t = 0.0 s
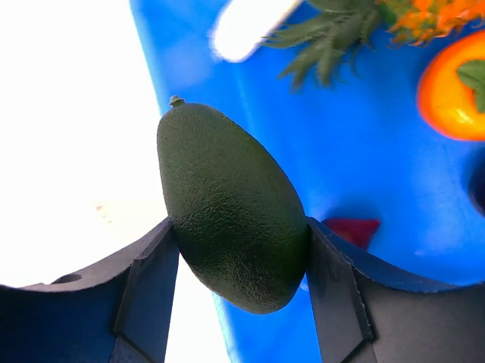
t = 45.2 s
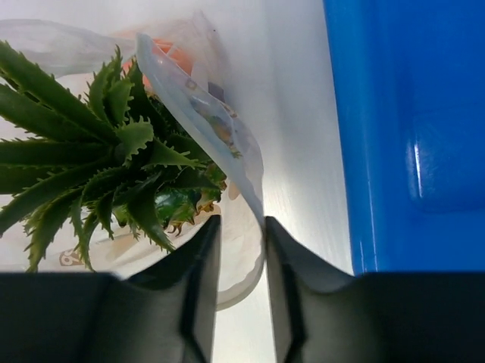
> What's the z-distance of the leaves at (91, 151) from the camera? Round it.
Around 13cm.
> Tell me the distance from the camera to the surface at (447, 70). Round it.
I'd estimate 23cm.
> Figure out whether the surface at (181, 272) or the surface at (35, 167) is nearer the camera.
Pretty sure it's the surface at (181, 272).
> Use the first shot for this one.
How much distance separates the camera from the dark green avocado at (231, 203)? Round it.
Its depth is about 11cm.
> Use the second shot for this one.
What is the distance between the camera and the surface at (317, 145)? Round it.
Somewhere near 27cm.
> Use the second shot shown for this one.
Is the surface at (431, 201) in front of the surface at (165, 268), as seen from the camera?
No.
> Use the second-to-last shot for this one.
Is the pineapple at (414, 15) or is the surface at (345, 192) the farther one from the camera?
The surface at (345, 192) lies farther out.
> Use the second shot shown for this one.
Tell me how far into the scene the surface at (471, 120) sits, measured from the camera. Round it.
The depth is 23cm.
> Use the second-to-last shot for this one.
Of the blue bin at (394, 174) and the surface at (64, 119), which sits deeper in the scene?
I think the surface at (64, 119).
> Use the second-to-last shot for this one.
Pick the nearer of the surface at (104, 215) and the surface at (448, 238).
The surface at (448, 238) is in front.
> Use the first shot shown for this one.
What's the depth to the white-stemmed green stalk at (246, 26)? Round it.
Estimated at 28cm.
